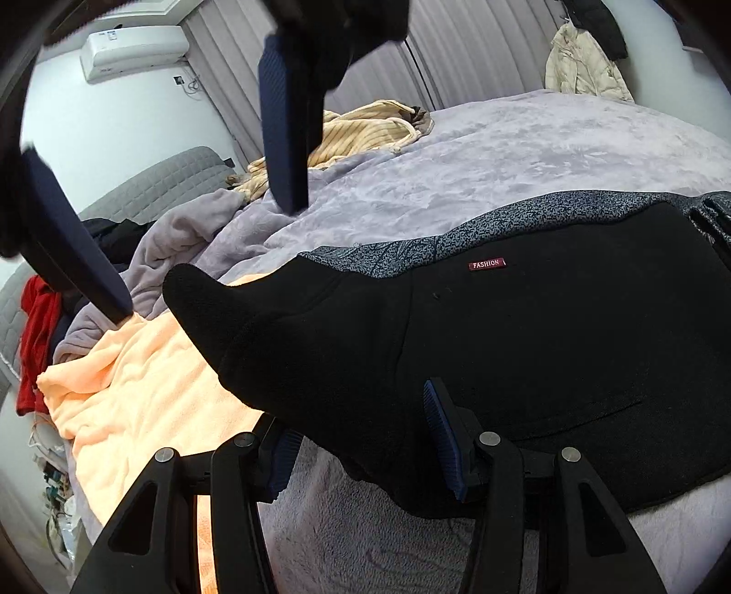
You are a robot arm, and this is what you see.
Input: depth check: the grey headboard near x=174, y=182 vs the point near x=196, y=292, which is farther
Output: the grey headboard
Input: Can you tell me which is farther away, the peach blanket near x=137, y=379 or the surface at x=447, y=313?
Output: the peach blanket near x=137, y=379
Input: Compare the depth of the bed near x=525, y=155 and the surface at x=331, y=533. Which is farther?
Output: the bed near x=525, y=155
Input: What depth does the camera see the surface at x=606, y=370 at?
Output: 0.084 m
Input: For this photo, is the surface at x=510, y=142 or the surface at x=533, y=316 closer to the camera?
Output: the surface at x=533, y=316
